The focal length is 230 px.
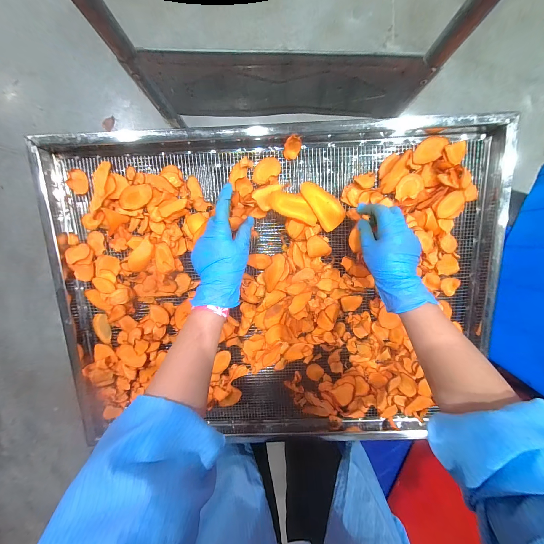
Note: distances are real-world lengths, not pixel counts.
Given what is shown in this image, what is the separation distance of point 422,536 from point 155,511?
48.02 inches

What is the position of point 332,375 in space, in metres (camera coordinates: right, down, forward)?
(0.122, 0.210, 0.469)

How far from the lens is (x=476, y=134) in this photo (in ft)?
1.314

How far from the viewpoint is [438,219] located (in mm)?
401

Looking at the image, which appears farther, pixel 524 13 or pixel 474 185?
pixel 524 13

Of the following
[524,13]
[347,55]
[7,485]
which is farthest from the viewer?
[7,485]

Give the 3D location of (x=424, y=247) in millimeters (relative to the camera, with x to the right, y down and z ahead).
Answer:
(260, -42, 395)

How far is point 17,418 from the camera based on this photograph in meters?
1.001

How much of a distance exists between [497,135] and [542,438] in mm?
447

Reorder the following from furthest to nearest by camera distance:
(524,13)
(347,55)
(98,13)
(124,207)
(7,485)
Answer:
(7,485), (524,13), (124,207), (347,55), (98,13)

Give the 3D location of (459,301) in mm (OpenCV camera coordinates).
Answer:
(375, 58, 462)

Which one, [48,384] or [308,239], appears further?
[48,384]

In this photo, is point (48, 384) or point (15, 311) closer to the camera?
point (15, 311)

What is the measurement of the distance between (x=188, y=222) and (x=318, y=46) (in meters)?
0.887

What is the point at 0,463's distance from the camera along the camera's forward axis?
1.014m

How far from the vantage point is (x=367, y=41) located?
2.674 feet

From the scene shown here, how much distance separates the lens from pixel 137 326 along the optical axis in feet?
1.483

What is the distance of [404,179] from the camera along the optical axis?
40.0cm

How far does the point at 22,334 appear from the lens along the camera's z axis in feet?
3.002

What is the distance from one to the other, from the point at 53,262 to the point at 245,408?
49.1 cm

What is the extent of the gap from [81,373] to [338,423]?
0.526m

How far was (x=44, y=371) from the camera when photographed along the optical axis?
102.3 centimetres

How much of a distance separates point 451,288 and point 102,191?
645 mm
